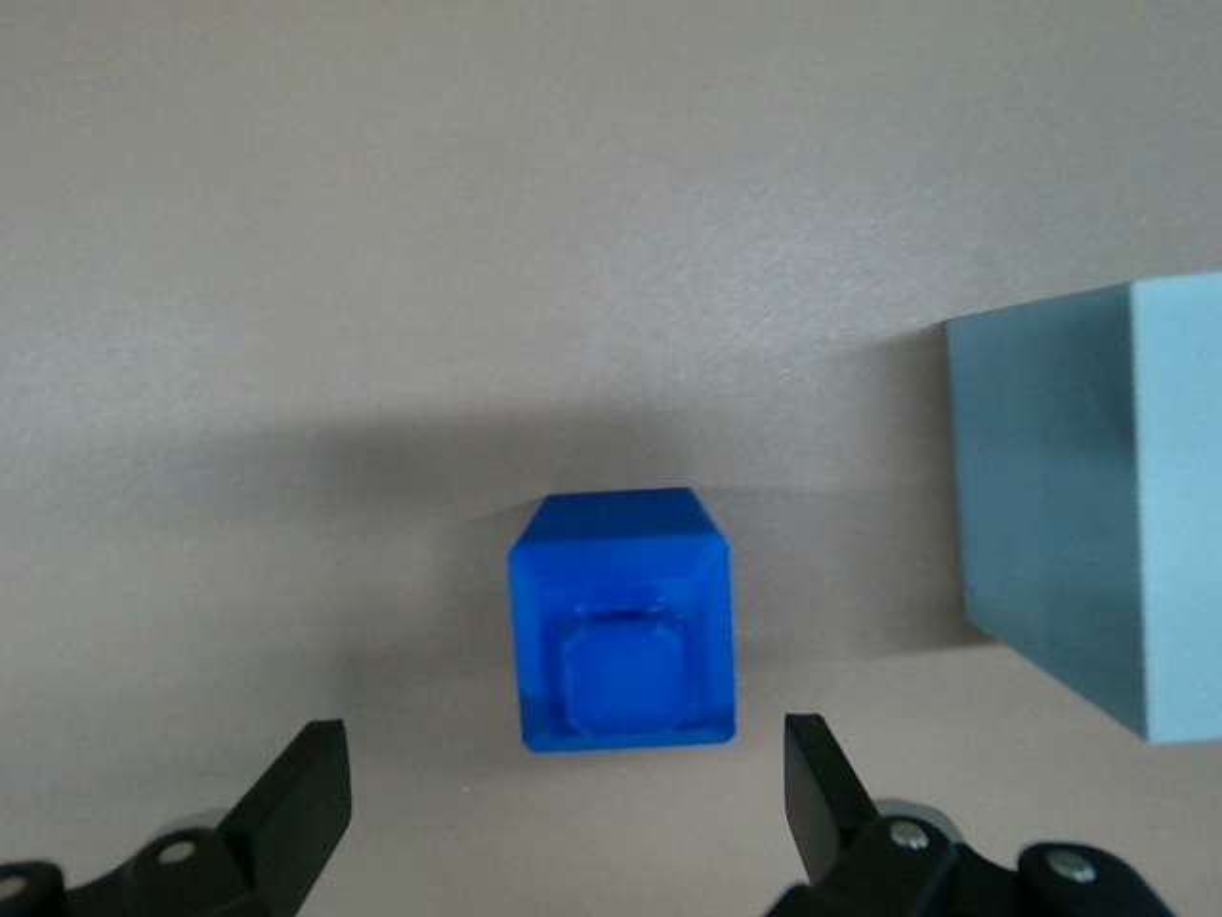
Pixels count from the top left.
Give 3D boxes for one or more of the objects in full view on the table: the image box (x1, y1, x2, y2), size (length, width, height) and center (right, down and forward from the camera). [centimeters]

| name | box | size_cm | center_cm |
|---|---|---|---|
| blue plastic cube | [508, 489, 735, 751] | [4.4, 4.3, 7.6] | [0.3, 3.2, 18.1] |

